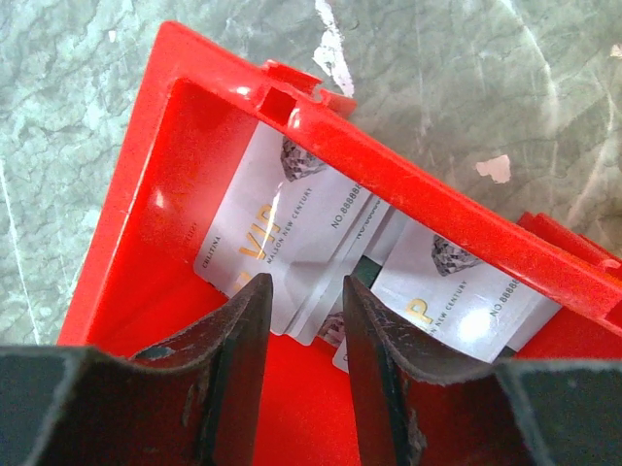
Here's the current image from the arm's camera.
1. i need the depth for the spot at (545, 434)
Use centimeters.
3.2 cm
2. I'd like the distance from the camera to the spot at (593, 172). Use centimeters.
14.2 cm
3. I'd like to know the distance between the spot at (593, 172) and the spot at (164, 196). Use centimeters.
15.5 cm
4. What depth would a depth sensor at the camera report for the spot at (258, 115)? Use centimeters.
8.9 cm
